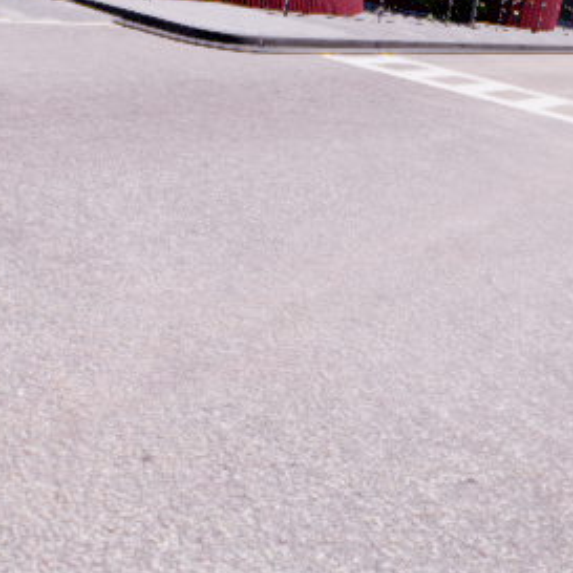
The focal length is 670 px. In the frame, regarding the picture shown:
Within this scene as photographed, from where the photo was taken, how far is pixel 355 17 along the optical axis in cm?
2555

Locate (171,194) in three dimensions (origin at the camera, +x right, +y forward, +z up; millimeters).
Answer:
(-902, 5932, 753)

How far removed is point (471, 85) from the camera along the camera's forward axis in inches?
571

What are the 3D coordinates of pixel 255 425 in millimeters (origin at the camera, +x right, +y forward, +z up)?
(-124, 3159, -647)

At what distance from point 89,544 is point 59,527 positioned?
141mm

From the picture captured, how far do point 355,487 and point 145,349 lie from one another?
144cm

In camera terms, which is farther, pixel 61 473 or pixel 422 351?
pixel 422 351

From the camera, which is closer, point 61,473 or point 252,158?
point 61,473

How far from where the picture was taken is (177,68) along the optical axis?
37.4 ft

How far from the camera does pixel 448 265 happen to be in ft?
16.7

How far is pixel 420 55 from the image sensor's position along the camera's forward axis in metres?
18.3

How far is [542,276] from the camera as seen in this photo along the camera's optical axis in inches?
200

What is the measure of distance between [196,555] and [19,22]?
13116mm

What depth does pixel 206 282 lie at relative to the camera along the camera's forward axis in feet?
14.7

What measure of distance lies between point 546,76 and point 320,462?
719 inches

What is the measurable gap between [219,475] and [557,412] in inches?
71.1

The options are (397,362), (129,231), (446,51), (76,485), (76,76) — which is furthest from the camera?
(446,51)

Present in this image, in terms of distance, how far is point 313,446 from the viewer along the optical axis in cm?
304

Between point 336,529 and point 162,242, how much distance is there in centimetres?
290

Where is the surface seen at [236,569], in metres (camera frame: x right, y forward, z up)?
(-0.16, 2.40, -1.01)

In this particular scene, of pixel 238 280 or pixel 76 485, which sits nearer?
pixel 76 485

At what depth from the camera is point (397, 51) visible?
17.8 meters

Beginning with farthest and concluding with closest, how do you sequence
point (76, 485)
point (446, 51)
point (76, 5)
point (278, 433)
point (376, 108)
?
point (446, 51), point (76, 5), point (376, 108), point (278, 433), point (76, 485)
